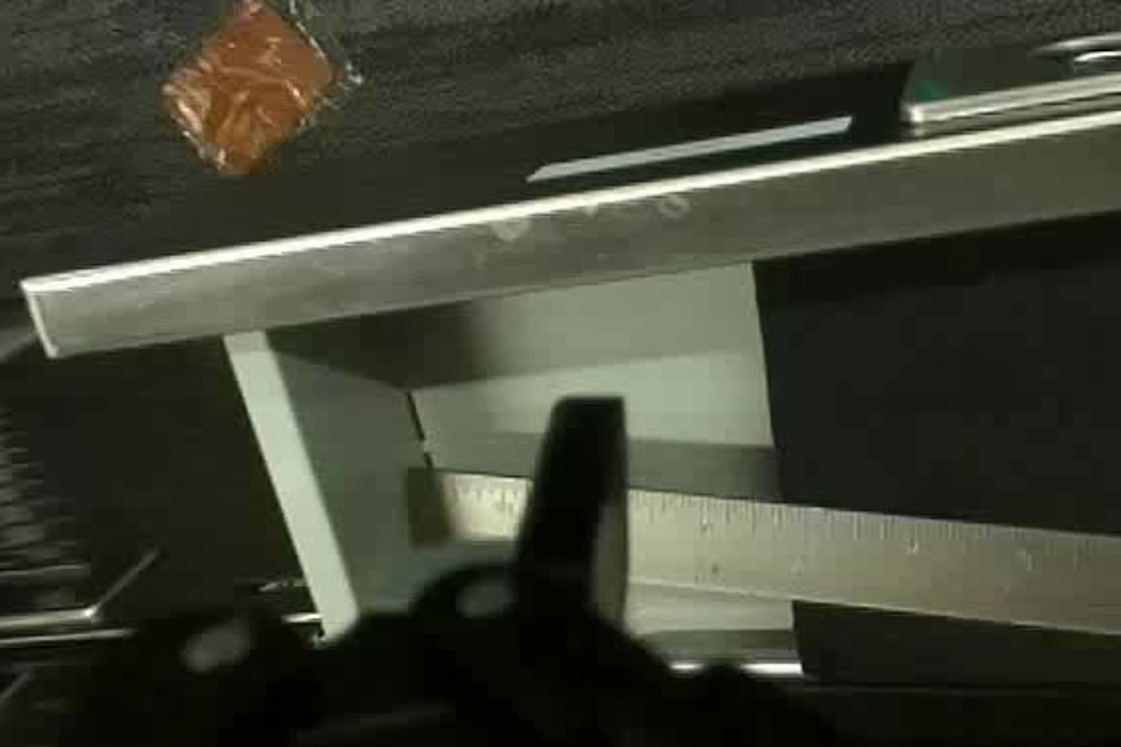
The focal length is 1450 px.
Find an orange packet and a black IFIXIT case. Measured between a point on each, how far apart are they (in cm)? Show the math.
Orange packet: pixel (256, 86), depth ≈ 114.1 cm
Black IFIXIT case: pixel (1074, 339), depth ≈ 31.6 cm
Offset across the image ≈ 51.8 cm
Depth offset = 114.1 - 31.6 = 82.5 cm
Distance = √(offset across the image² + depth offset²) = √(51.8² + 82.5²) = 97.4 cm
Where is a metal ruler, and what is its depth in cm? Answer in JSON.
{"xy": [997, 567], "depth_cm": 33.5}
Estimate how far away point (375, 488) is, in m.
0.376
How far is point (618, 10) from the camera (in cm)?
106.0
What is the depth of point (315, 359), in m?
0.362
